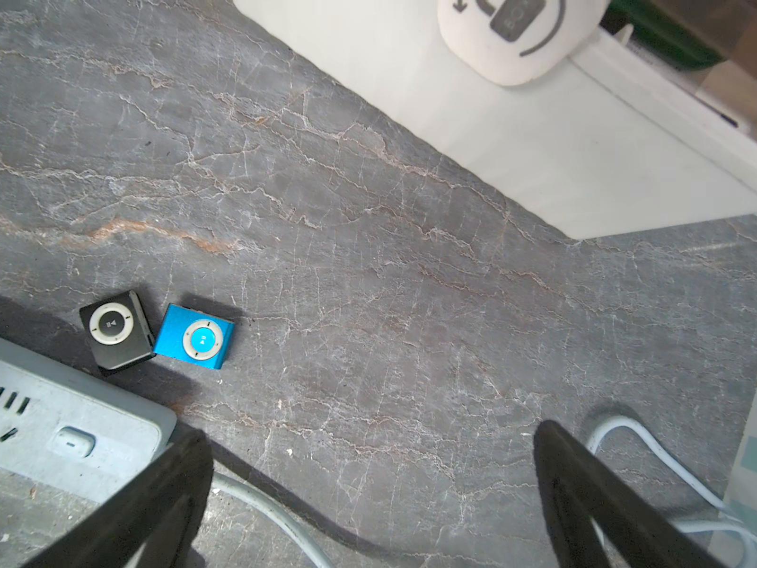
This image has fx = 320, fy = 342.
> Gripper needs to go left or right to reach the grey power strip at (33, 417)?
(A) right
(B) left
(B) left
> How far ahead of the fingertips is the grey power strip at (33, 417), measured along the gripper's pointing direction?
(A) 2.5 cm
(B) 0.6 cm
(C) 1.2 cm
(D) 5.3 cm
(D) 5.3 cm
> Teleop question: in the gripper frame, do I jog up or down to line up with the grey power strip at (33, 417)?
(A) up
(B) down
(B) down
